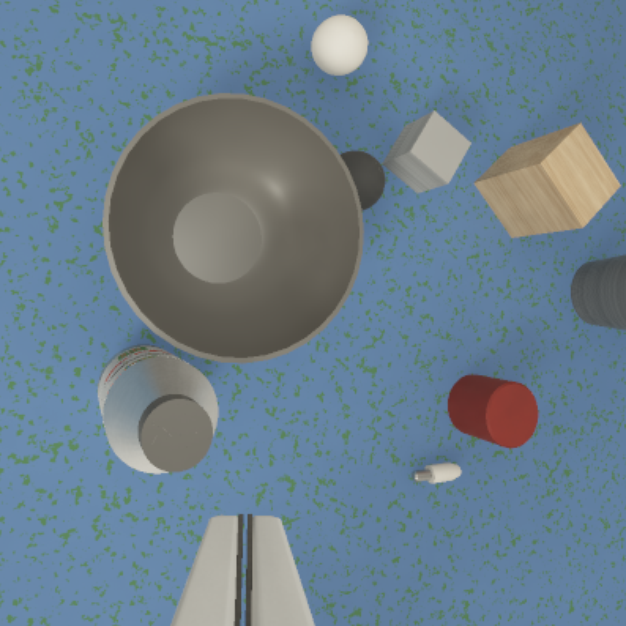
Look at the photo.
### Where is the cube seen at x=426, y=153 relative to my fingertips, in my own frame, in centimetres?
right: 12.2 centimeters, up: 0.2 centimeters and forward: 29.5 centimeters

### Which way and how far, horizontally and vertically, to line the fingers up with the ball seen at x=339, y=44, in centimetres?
right: 5.9 centimeters and up: 7.2 centimeters

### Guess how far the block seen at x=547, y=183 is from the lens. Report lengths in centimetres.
38.9 centimeters

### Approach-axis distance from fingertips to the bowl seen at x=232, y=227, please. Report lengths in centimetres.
25.9 centimeters

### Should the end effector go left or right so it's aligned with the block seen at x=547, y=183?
right

